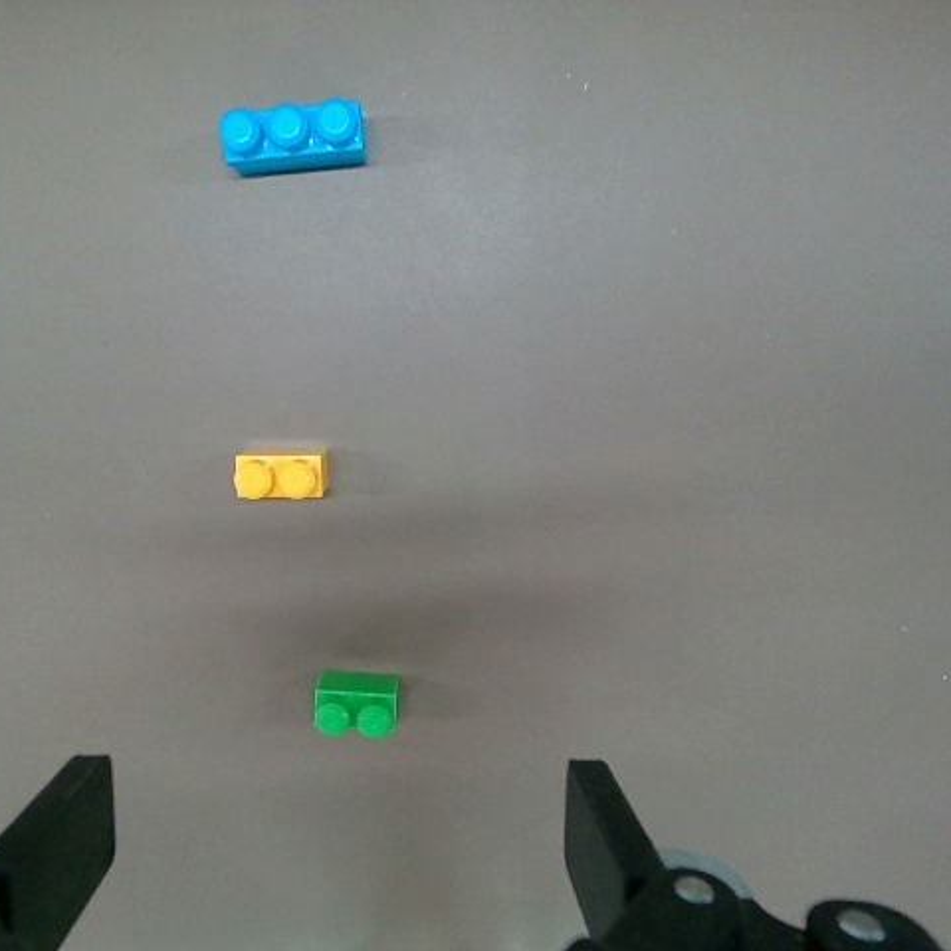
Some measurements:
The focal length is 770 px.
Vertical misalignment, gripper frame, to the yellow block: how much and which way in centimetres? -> Up by 3.5 centimetres
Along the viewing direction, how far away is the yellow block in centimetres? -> 54.8 centimetres
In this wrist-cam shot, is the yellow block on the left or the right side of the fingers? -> Left
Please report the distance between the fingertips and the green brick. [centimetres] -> 43.2 centimetres
